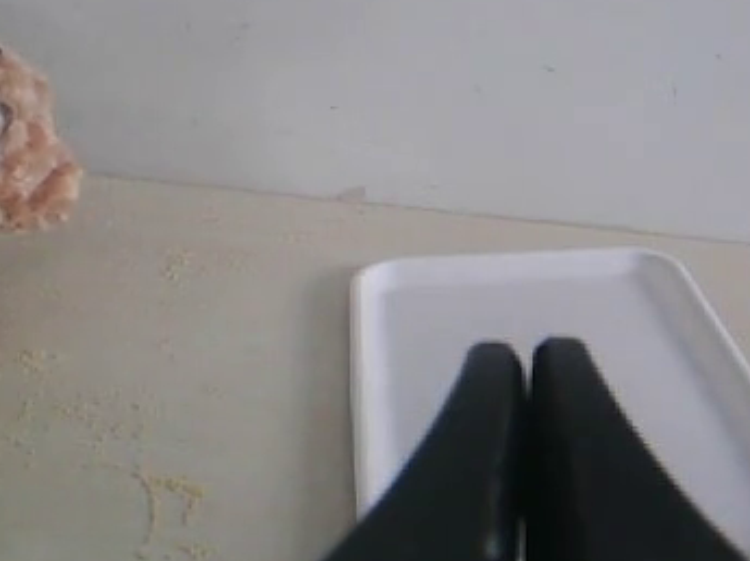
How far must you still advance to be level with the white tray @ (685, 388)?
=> Around 0.36 m to go.
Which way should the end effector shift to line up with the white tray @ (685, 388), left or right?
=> Right, I think.
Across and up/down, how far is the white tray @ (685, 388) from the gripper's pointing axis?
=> Move 0.08 m right and 0.24 m down.
